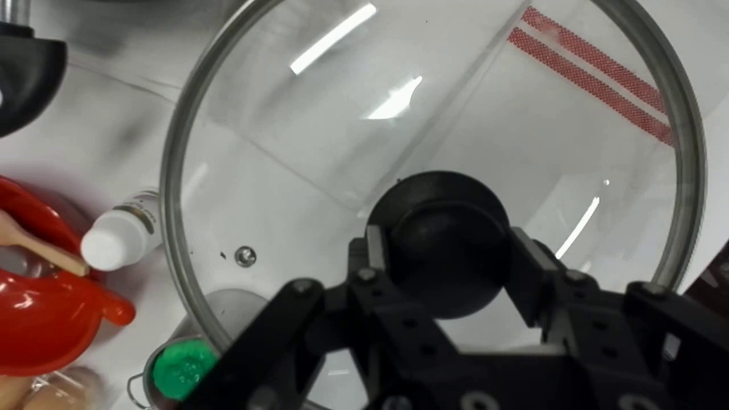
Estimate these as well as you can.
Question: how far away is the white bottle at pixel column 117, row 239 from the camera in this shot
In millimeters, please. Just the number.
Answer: 264

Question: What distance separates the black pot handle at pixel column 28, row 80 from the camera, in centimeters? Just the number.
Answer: 19.3

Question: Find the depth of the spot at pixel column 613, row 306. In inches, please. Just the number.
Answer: 4.5

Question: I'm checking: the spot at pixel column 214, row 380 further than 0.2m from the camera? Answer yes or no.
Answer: no

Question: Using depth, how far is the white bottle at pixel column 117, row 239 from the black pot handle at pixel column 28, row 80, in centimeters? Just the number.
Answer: 10.6

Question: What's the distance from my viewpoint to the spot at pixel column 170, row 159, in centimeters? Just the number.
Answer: 19.7

